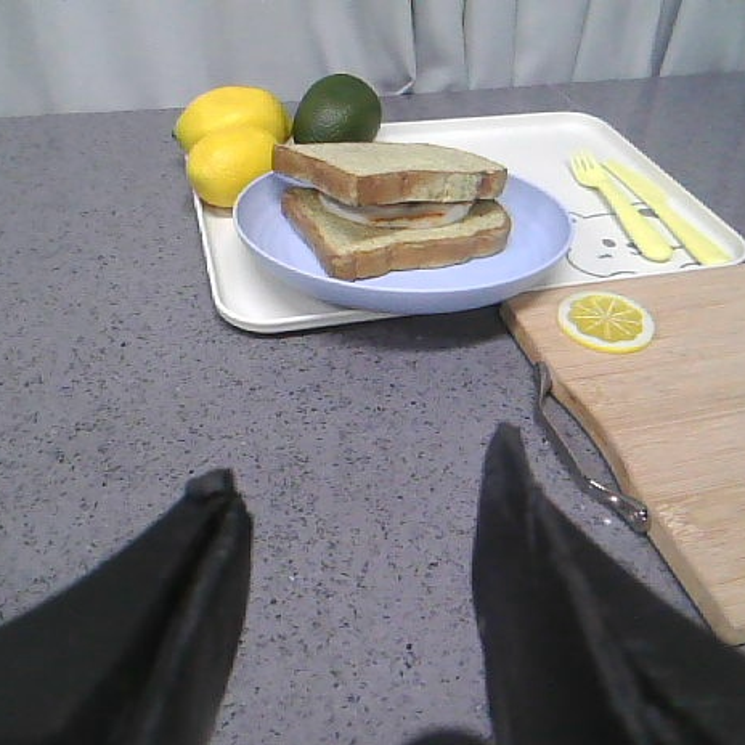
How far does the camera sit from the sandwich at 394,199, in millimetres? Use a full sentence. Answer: The sandwich at 394,199 lies at roughly 479 mm from the camera.
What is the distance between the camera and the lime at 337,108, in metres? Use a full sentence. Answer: Measured from the camera, the lime at 337,108 is 0.614 m away.
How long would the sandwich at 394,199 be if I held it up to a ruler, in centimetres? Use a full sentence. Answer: The real-world length of the sandwich at 394,199 comes to approximately 15.4 cm.
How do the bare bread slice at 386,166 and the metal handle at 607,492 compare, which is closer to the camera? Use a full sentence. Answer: Of the metal handle at 607,492 and the bare bread slice at 386,166, the one nearer the lens is the metal handle.
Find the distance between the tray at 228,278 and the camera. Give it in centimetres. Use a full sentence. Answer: The range from the camera to the tray at 228,278 is 52.2 cm.
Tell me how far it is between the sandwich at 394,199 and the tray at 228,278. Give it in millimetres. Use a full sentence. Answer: A straight line from the sandwich at 394,199 to the tray at 228,278 would be 125 mm long.
